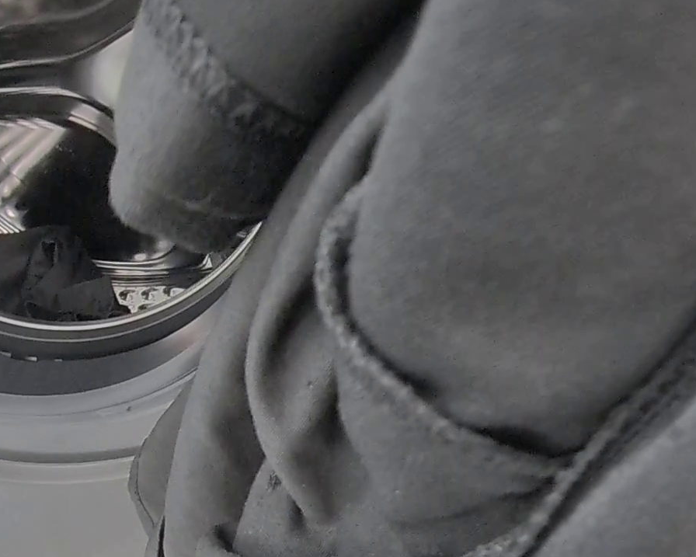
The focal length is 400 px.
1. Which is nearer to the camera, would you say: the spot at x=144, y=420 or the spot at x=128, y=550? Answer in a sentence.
The spot at x=144, y=420 sits closer.
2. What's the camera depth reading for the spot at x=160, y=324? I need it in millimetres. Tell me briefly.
307 millimeters, roughly.
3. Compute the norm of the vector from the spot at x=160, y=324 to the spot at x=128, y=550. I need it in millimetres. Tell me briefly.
Roughly 255 millimeters.
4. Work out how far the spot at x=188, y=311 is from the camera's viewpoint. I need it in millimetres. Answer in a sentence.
It's roughly 306 millimeters from the lens.
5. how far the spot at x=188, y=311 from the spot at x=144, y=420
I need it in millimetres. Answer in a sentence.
They're about 84 millimeters apart.
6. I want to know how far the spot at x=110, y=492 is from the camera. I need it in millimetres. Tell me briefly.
Around 296 millimeters.
